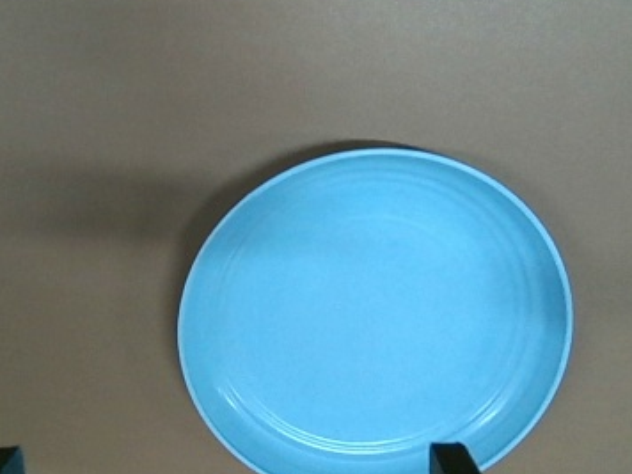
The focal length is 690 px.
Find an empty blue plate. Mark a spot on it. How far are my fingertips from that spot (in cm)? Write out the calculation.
Where the fingertips would meet: at (228, 453), depth ≈ 16.4 cm
Empty blue plate: at (375, 316), depth ≈ 36.0 cm
Forward = object depth − fingertip depth = 36.0 − 16.4 = 19.6 cm
Right of the fingertips ≈ 6.4 cm
Down from the fingertips ≈ 0.0 cm
Total distance = √(forward² + right² + down²) = √(19.6² + 6.4² + 0.0²) = 20.6 cm
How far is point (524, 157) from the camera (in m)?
0.338
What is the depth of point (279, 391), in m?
0.372
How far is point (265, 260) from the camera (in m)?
0.350
